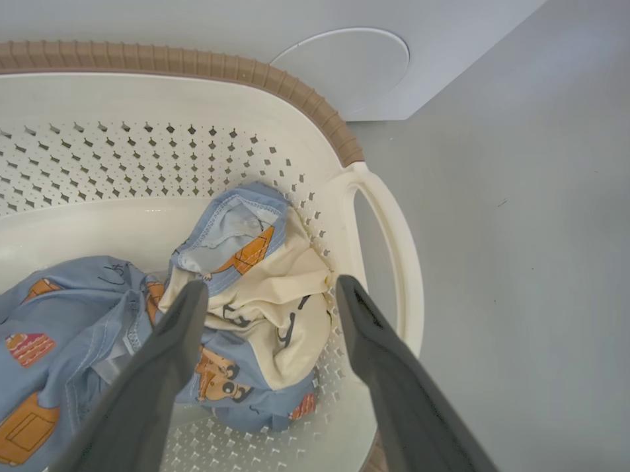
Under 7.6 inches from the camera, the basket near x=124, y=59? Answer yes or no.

Yes.

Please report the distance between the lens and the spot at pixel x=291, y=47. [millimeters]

About 181 millimeters.

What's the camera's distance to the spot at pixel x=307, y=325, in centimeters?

About 17.7 centimeters.

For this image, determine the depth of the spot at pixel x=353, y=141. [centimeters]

About 15.9 centimeters.

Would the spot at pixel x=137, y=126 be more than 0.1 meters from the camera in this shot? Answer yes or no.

Yes.

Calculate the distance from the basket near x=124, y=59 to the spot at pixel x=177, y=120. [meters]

About 0.040 meters.

